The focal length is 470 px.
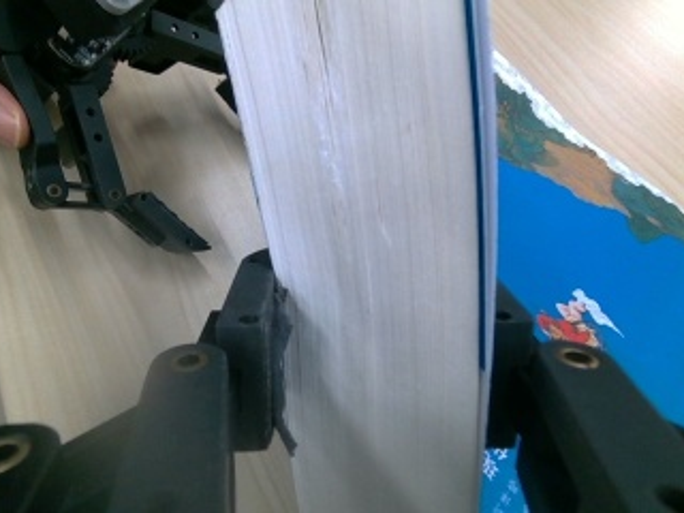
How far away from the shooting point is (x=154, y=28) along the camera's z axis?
0.20 metres

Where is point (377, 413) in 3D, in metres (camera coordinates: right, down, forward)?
(0.006, 0.029, 0.086)

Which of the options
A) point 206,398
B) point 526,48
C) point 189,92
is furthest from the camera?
point 526,48

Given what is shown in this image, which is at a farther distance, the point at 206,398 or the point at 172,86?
the point at 172,86

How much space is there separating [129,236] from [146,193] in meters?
0.05

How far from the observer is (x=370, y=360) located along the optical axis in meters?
0.08

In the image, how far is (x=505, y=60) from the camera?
0.32m

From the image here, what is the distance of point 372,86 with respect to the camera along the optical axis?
70 mm

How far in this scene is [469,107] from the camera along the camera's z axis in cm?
6.7

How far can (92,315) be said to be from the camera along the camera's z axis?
208 millimetres

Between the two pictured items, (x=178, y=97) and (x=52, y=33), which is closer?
(x=52, y=33)

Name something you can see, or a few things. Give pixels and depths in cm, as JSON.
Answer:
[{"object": "page block", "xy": [377, 246], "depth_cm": 7.8}]

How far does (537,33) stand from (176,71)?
249 millimetres

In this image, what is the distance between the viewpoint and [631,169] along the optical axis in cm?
28.4

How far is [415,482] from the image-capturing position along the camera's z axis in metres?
0.09

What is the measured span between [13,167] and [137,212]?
0.10m

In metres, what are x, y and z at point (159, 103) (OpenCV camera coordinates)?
(-0.108, -0.090, 0.267)

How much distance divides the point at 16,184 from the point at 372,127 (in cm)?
23.6
